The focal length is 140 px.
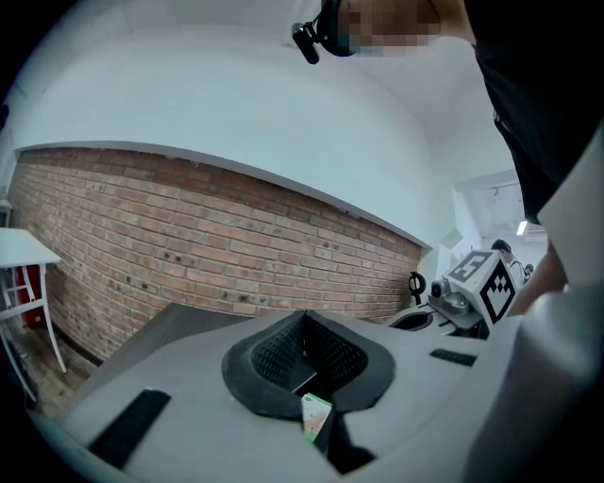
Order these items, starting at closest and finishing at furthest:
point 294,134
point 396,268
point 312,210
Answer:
point 294,134
point 312,210
point 396,268

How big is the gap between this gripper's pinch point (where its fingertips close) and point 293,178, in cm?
56.7

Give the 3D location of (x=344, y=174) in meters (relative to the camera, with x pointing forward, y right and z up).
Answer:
(0.675, 0.209, 0.337)

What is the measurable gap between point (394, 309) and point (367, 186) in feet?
3.33

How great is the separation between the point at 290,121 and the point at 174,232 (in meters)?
0.76

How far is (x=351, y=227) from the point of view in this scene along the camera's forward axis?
85.0cm

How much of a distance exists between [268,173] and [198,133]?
35.5cm

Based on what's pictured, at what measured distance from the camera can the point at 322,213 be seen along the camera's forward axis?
77.9 centimetres

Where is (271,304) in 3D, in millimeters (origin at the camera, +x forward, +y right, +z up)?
(667, -164, -321)

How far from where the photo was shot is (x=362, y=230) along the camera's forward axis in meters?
0.88

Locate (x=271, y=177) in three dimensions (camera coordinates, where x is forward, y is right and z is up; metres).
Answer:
(0.585, -0.143, 0.276)

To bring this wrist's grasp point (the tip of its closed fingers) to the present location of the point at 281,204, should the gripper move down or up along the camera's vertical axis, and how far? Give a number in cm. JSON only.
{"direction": "up", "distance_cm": 23.6}

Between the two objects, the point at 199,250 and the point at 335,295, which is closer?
the point at 199,250

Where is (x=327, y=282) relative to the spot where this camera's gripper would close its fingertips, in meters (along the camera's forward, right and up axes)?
(0.672, 0.128, -0.186)

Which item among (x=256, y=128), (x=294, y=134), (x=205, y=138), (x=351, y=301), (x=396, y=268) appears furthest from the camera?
(x=396, y=268)

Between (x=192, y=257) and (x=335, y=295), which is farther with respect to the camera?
(x=335, y=295)

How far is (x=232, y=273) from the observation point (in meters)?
0.61

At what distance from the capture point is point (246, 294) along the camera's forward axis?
0.63m

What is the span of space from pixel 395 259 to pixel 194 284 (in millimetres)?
1313

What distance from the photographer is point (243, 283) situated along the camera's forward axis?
62.2 centimetres

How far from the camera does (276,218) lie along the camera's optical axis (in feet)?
2.26

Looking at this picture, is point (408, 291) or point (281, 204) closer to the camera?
point (281, 204)

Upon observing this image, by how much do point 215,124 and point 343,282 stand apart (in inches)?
41.02

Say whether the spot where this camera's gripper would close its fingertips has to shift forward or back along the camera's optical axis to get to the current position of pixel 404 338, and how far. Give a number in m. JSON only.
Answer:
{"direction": "back", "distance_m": 0.051}

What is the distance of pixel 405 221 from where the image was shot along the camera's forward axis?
0.86 metres

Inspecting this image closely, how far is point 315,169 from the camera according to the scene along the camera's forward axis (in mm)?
615

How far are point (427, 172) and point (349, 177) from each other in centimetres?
116.9
